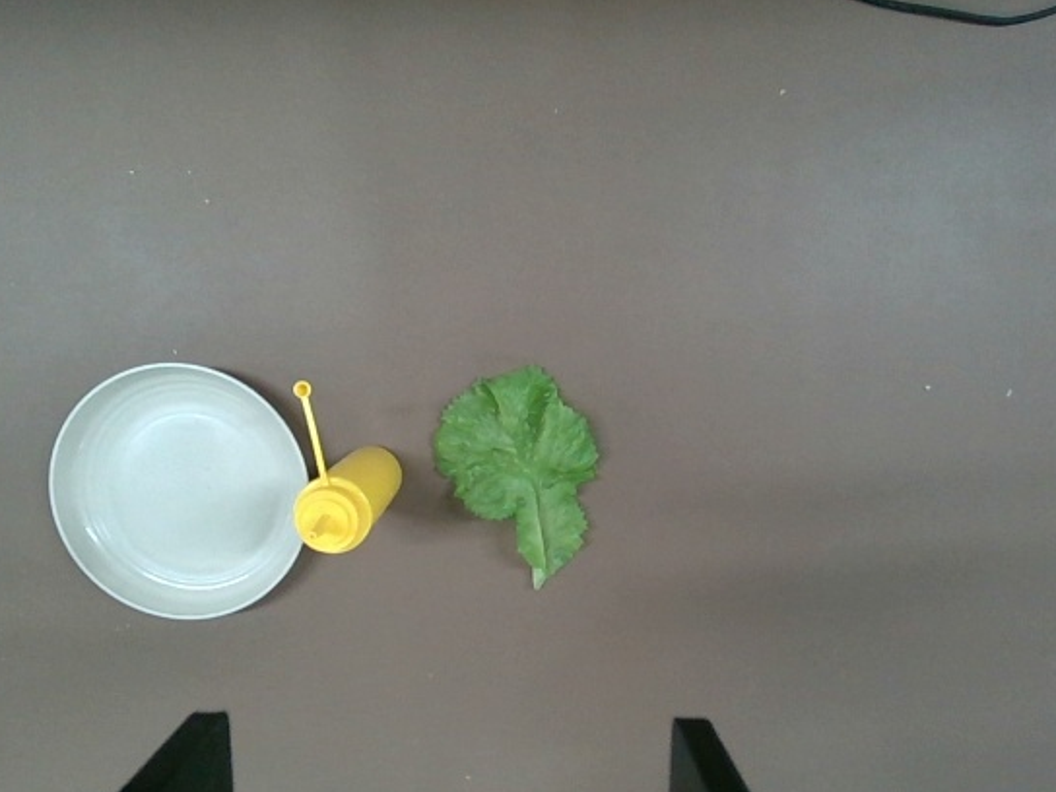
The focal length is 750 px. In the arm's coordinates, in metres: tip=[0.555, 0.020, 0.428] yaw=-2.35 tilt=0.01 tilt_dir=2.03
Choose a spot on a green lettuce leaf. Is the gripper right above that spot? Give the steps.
Green lettuce leaf: pixel (513, 449)
Spot straight below the gripper: (490, 471)
Offset right in the picture ≈ 0.018 m
Offset up in the picture ≈ 0.016 m
Picture right, in the arm's axes = (cos(yaw), sin(yaw)) = (cos(-2.35), sin(-2.35)) = (-0.703, -0.711)
Picture up, in the arm's axes = (-sin(yaw), cos(yaw)) = (0.711, -0.703)
Move = offset right × picture right + offset up × picture up = 0.018 × (-0.703, -0.711) + 0.016 × (0.711, -0.703) = (-0.001, -0.024) m
Goal = tip + move = (0.555, 0.020) + (-0.001, -0.024) = (0.554, -0.004) m
Length of the move = √((-0.001)² + (-0.024)²) = 0.024 m
Lined up (within 0.02 m)? 0.024 ≥ 0.02, so no
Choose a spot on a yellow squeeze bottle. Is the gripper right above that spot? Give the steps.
Yellow squeeze bottle: pixel (340, 505)
Spot straight below the gripper: (490, 471)
Offset right in the picture ≈ -0.084 m
Offset up in the picture ≈ 0.000 m
Picture right, in the arm's axes = (cos(yaw), sin(yaw)) = (cos(-2.35), sin(-2.35)) = (-0.703, -0.711)
Picture up, in the arm's axes = (-sin(yaw), cos(yaw)) = (0.711, -0.703)
Move = offset right × picture right + offset up × picture up = -0.084 × (-0.703, -0.711) + 0.000 × (0.711, -0.703) = (0.059, 0.060) m
Goal = tip + move = (0.555, 0.020) + (0.059, 0.060) = (0.614, 0.080) m
Length of the move = √(0.059² + 0.060²) = 0.084 m
Lined up (within 0.02 m)? 0.084 ≥ 0.02, so no
